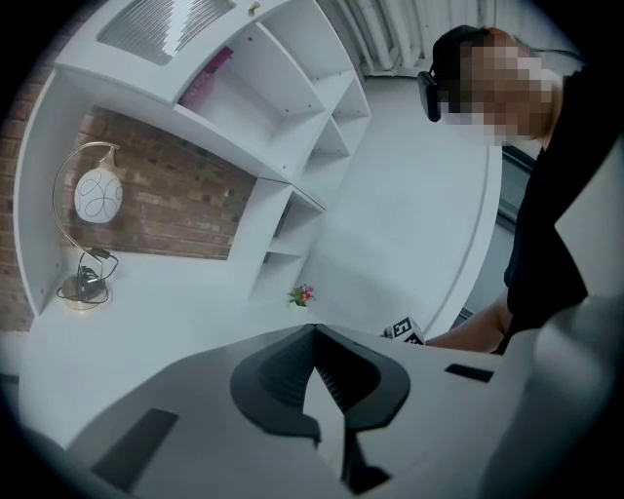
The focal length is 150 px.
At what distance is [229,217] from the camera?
0.685 meters

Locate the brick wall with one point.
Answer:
(176, 206)

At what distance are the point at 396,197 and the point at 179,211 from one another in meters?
1.084

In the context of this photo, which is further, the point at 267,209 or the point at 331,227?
the point at 331,227

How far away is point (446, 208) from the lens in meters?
0.613

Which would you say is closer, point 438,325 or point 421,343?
point 421,343

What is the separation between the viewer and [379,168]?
31.83 inches

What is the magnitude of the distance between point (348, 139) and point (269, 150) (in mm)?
467

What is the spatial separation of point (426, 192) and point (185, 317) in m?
1.208

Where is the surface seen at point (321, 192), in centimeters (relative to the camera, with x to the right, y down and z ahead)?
(4.6, -31.6, 76.4)

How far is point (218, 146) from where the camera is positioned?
1.109 feet

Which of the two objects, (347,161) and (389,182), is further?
(389,182)

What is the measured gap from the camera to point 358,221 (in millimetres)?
850

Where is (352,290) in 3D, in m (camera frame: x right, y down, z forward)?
(0.233, 0.239, 0.826)

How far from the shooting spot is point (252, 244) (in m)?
0.579

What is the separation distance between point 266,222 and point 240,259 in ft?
0.705

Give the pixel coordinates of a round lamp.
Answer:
[98,196]

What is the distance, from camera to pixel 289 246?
31.02 inches

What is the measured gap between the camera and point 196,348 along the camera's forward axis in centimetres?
28.2
